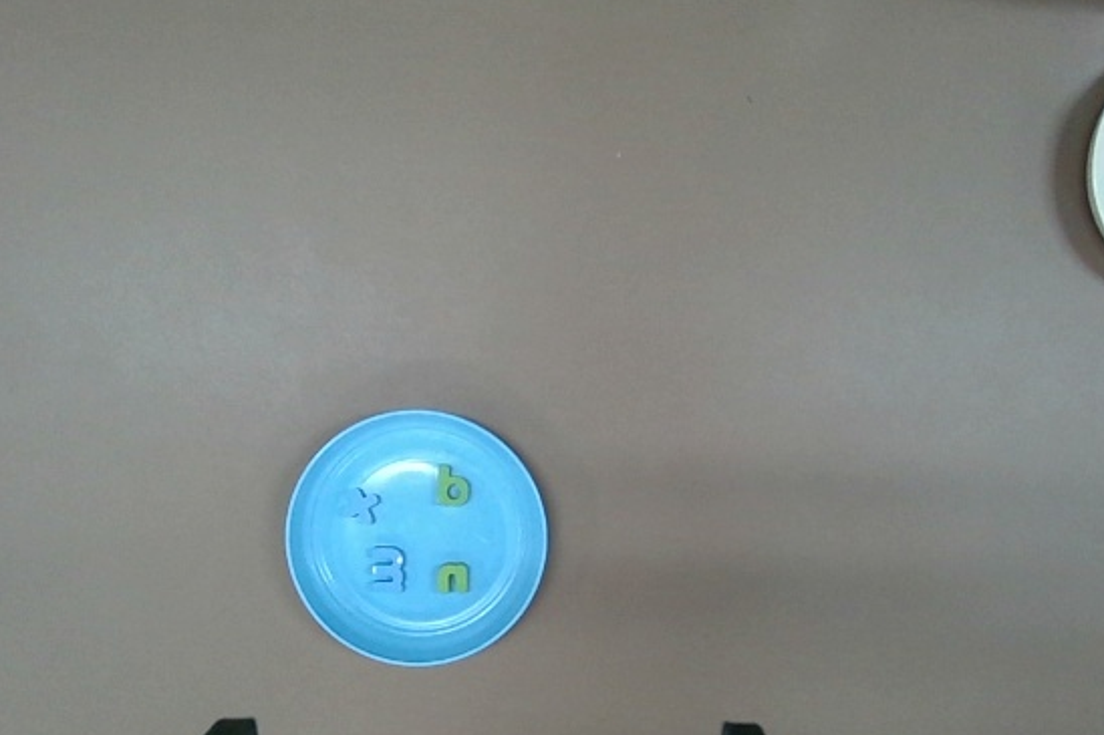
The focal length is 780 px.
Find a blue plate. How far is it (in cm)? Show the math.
Location: (418, 538)
Edge pixels: (287, 538), (546, 538)
Apparent span = 546 - 287 = 259 px
Actual span ≈ 20.0 cm
Depth = focal length × actual span / apparent span = 780 × 20.0 / 259 = 60.2 cm
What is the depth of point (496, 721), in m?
0.64
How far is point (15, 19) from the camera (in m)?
0.57
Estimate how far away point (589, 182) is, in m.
0.60
